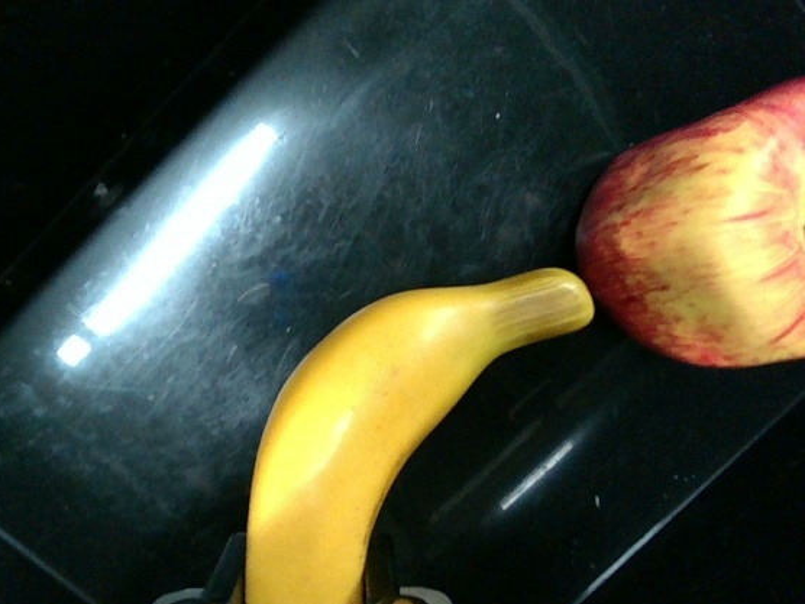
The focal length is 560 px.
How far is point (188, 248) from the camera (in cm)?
17.1
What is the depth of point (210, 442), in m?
0.18
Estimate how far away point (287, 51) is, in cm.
16.4
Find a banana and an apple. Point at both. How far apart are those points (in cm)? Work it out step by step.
Banana: at (356, 436), depth ≈ 13.3 cm
Apple: at (704, 246), depth ≈ 13.1 cm
Gap in the image plane ≈ 9.3 cm
Depth gap = 13.3 - 13.1 = 0.2 cm
Distance = √(gap in the image plane² + depth gap²) = √(9.3² + 0.2²) = 9.3 cm
